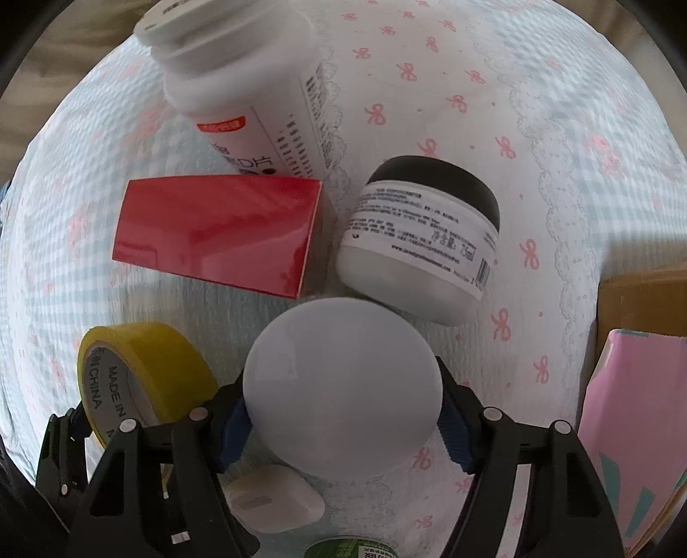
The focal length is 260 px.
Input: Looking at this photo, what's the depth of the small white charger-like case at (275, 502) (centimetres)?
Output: Its depth is about 9.4 centimetres.
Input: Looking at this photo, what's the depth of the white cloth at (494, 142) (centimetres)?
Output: Looks like 11.1 centimetres.
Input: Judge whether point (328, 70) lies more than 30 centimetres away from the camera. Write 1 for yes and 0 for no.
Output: 0
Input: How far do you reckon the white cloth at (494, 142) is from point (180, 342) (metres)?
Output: Roughly 0.195 metres in a straight line.
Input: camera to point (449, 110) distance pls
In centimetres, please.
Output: Maybe 11.2 centimetres.
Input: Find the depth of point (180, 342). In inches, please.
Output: 4.5 inches or so.
